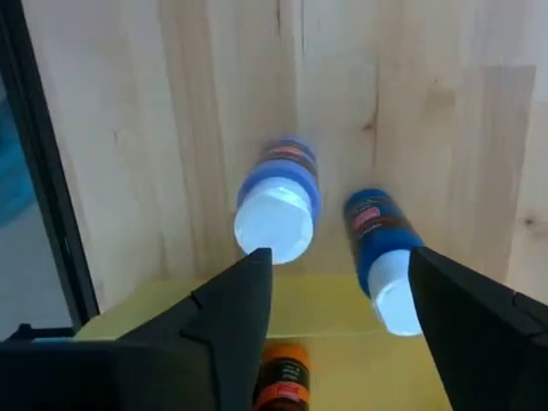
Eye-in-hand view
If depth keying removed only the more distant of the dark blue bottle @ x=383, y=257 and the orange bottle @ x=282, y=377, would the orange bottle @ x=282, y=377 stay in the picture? no
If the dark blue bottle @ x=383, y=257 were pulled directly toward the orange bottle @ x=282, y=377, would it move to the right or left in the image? left
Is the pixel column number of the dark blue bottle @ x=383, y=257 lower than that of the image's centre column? no
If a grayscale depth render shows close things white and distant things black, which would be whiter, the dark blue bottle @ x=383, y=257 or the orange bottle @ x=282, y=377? the dark blue bottle
